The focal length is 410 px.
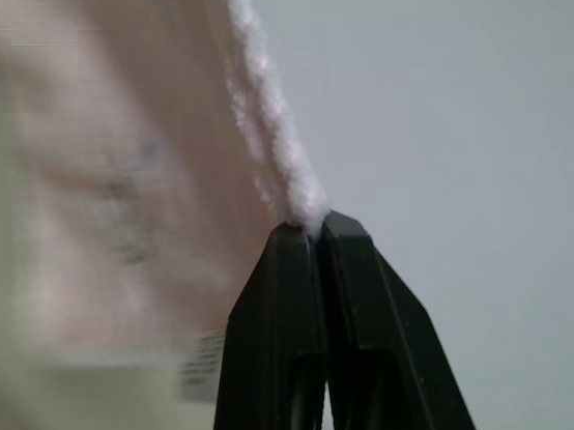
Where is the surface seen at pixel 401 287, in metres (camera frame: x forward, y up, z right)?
(0.071, -0.012, 0.019)

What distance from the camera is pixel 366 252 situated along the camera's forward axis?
73 millimetres

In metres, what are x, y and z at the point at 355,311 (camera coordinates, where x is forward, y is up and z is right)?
(0.065, -0.015, 0.011)

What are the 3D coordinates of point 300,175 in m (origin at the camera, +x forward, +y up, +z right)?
(0.084, 0.008, 0.003)

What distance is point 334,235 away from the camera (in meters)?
0.075

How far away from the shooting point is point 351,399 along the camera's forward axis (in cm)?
6.4

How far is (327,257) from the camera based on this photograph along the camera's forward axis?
0.077m

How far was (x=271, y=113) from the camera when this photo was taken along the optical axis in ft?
0.280

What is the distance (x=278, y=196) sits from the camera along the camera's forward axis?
0.087 meters

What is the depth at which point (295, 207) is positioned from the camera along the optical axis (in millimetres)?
83

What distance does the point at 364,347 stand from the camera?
61 millimetres

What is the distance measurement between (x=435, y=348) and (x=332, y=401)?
22 mm

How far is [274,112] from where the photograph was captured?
8.6 centimetres
